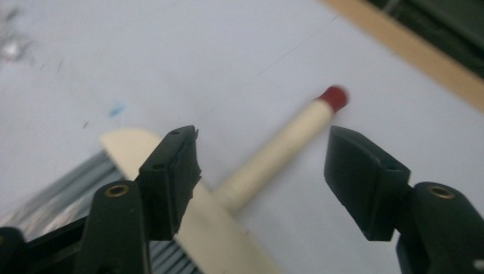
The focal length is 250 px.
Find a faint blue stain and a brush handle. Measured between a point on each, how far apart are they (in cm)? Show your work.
Faint blue stain: at (118, 109), depth ≈ 18.8 cm
Brush handle: at (235, 191), depth ≈ 17.1 cm
Difference across the image ≈ 10.7 cm
Depth difference = 18.8 − 17.1 = 1.7 cm
Total distance = √(difference across the image² + depth difference²) = √(10.7² + 1.7²) = 10.8 cm
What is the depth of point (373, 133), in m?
0.225
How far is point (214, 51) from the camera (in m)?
0.234
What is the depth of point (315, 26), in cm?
28.1
